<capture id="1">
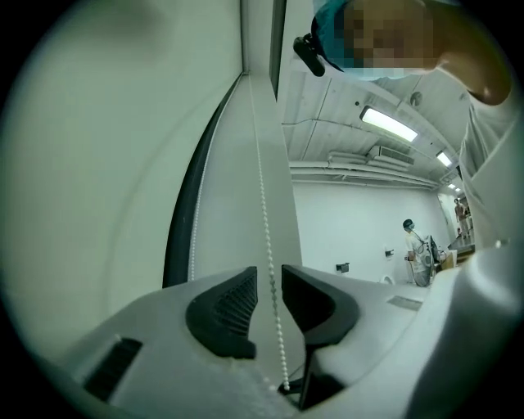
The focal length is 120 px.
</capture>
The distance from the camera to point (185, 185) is 23.8 cm.
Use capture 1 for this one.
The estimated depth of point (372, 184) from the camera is 201.0 cm.
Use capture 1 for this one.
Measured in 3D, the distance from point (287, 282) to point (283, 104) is 145.9 cm.
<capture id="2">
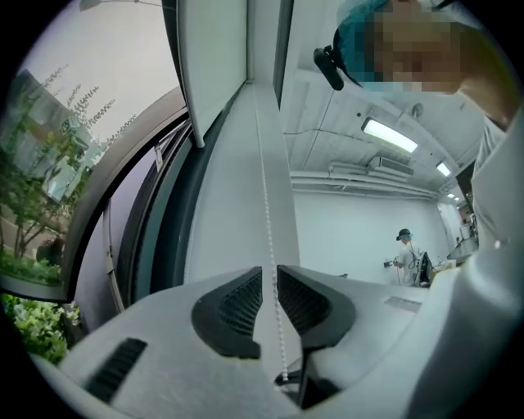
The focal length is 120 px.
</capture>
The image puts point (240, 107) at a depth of 48.3 cm.
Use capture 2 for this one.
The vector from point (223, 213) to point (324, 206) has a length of 205.5 cm.
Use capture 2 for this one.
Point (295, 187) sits 195.9 cm from the camera.
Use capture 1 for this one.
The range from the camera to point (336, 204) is 193.4 cm.
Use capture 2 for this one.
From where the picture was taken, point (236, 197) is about 27.7 cm away.
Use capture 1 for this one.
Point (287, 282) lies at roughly 9.1 cm from the camera.
